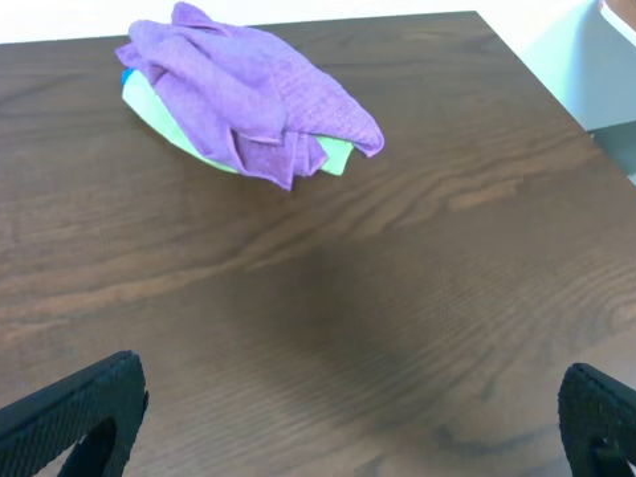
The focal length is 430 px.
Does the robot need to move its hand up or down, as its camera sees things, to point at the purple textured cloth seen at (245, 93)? up
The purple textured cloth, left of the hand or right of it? left
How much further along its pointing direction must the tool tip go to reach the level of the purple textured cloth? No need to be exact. about 12 in
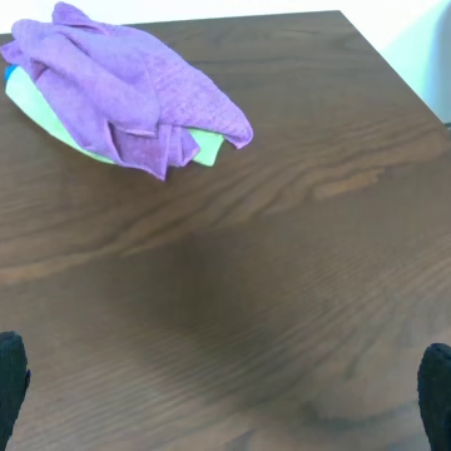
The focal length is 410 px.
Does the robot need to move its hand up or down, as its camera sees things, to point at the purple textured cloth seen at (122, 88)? up
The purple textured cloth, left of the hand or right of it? left
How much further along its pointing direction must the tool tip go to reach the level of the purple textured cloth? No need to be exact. about 12 in
